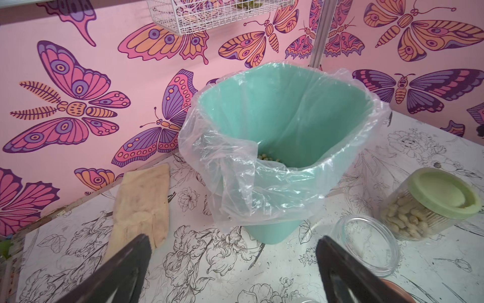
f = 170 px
What distance along the pointing axis separates the jaws from the jar located at column 434, row 200?
[1] 9 centimetres [2] 22 centimetres [3] 14 centimetres [4] 5 centimetres
[3]
The jar located at column 434, row 200 on the left side of the tool?
[1] No [2] Yes
[1]
fingertips to the lid located at column 362, row 235 under 20 centimetres?
[1] No [2] Yes
[1]
Q: how far are the fingertips from the teal bin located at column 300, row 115?
[1] 31 centimetres [2] 12 centimetres [3] 51 centimetres [4] 19 centimetres
[1]
